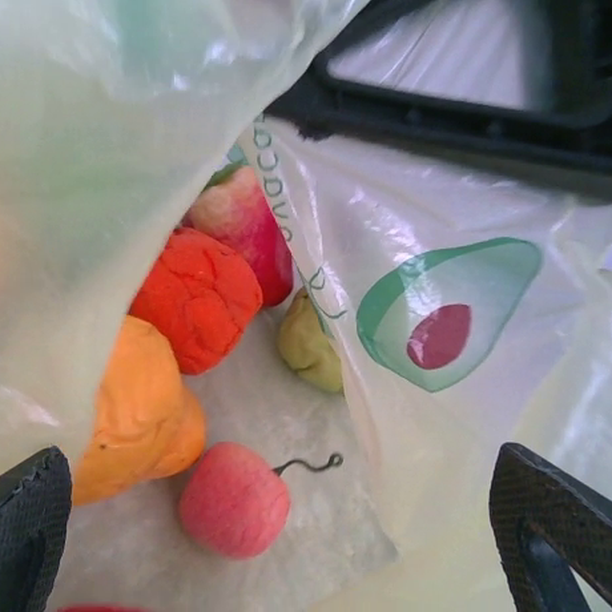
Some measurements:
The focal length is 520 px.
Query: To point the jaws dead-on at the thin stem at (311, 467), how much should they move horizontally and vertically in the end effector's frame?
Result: You'd move 0.017 meters to the right and 0.121 meters down.
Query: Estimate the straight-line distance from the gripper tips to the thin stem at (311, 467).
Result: Close to 0.171 meters.
